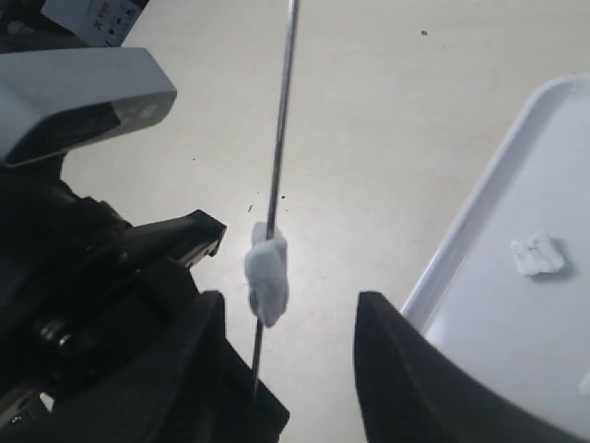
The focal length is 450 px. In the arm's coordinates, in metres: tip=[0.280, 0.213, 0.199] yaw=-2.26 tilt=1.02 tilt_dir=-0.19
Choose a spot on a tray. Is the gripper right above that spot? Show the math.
Tray: pixel (514, 331)
Going straight down, the gripper lands at: (507, 393)
Error right in the image ≈ 0.011 m
Error up in the image ≈ 0.035 m
Image right, in the arm's axes = (cos(yaw), sin(yaw)) = (cos(-2.26), sin(-2.26)) = (-0.636, -0.772)
Image up, in the arm's axes = (-sin(yaw), cos(yaw)) = (0.772, -0.636)
Move = error right × image right + error up × image up = 0.011 × (-0.636, -0.772) + 0.035 × (0.772, -0.636) = (0.020, -0.031) m
New position = tip + move = (0.280, 0.213) + (0.020, -0.031) = (0.300, 0.182) m
Distance to move = √(0.020² + (-0.031)²) = 0.037 m
Lined up (within 0.02 m)? 0.037 ≥ 0.02, so no
